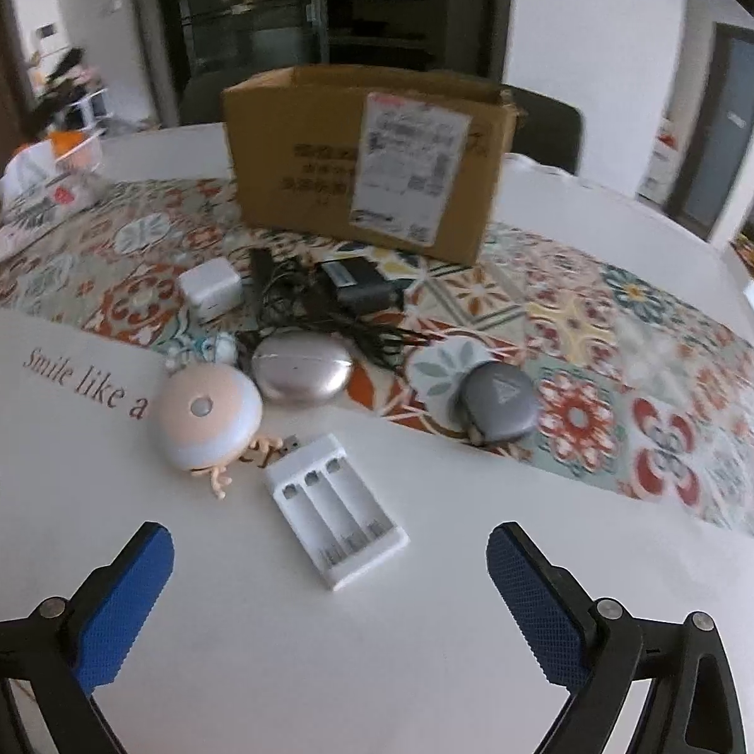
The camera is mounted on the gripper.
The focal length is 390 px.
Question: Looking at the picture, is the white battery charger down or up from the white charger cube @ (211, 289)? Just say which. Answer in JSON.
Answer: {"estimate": "down"}

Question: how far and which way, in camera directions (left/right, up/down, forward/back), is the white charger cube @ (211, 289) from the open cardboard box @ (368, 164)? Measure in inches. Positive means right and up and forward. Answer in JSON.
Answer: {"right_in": -4.7, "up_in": -4.1, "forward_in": 0.4}

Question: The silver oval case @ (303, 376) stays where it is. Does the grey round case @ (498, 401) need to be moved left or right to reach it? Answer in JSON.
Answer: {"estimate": "left"}

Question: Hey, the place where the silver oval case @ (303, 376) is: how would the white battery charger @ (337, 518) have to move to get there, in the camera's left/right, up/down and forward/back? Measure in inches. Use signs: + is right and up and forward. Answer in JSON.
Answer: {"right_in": -0.8, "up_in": 3.1, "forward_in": 0.7}

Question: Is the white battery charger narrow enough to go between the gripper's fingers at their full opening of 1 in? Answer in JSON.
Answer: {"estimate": false}

